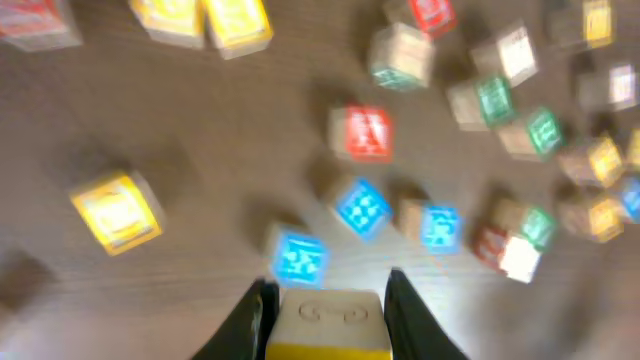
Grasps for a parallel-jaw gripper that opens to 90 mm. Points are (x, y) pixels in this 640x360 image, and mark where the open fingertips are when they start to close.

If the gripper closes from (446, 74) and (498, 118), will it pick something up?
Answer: Yes

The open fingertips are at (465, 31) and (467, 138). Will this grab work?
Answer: Yes

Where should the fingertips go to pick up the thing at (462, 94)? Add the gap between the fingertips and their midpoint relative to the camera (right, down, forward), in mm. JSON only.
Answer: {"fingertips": [[480, 27], [481, 131]], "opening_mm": 85, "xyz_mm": [136, -84, 273]}

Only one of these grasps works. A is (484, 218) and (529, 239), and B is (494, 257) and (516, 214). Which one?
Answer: A

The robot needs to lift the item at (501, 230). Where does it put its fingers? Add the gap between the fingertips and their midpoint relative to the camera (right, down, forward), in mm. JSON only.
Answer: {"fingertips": [[484, 274], [525, 197]], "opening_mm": 84, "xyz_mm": [177, 53, 309]}

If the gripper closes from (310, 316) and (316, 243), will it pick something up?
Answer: No

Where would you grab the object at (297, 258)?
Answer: [[239, 246], [336, 248]]

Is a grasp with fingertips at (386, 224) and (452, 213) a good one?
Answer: Yes

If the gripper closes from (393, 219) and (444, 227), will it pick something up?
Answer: Yes

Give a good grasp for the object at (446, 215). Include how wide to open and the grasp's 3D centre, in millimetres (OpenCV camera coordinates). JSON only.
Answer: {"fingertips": [[380, 219], [457, 204]], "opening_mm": 76, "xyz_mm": [84, 26, 272]}

